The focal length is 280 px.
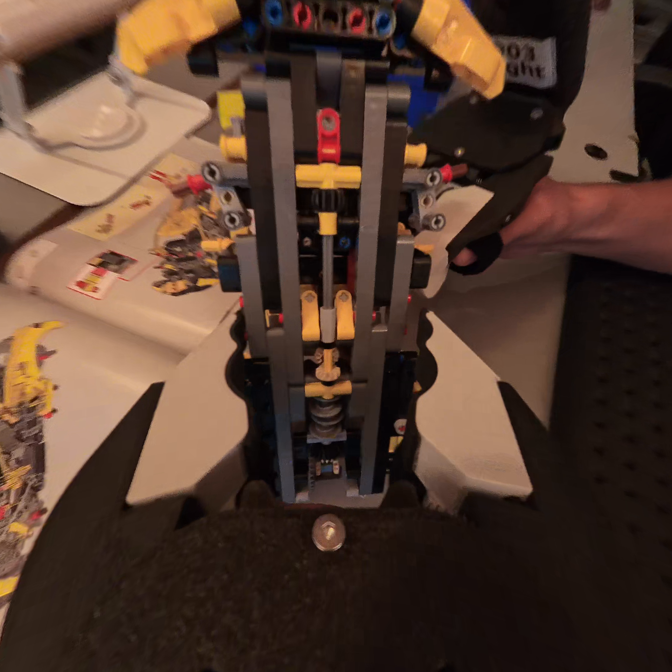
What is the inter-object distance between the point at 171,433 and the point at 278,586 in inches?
1.78

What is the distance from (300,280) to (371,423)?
0.08 meters

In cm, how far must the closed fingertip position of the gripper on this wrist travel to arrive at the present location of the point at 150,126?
39.7

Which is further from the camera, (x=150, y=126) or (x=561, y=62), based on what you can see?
(x=150, y=126)

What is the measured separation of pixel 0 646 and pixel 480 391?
10.5cm

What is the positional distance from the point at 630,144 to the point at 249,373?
674 millimetres

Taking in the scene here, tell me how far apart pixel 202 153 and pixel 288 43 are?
323mm

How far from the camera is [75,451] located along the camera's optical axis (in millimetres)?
182

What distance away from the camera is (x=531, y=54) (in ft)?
0.46

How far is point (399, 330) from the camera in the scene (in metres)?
0.13

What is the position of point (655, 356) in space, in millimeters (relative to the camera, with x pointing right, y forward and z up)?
(295, 260, -19)

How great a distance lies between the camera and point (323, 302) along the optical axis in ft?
0.41

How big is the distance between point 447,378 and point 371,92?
0.10 meters

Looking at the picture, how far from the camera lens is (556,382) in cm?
25.8

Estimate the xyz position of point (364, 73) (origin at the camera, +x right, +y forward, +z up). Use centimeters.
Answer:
(0.9, 9.2, 8.6)

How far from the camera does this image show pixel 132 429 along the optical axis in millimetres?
72

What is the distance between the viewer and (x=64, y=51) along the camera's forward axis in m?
0.81

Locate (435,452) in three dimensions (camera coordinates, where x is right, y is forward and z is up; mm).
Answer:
(24, 68, -28)

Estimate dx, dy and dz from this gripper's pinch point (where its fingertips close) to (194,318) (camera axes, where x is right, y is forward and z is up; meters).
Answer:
(-0.117, 0.079, 0.000)

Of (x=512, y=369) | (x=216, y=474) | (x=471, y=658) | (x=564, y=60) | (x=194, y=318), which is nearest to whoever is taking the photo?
(x=471, y=658)

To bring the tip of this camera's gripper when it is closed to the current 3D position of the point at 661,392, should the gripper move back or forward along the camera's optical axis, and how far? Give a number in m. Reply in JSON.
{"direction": "forward", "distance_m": 0.093}

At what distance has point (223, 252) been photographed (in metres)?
0.12

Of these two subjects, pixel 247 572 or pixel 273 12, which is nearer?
pixel 247 572

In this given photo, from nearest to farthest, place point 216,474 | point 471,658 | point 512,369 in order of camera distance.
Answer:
point 471,658 → point 216,474 → point 512,369

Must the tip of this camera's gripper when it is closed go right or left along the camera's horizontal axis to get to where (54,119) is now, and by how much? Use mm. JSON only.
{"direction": "left", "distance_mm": 339}

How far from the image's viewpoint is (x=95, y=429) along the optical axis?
0.18 meters
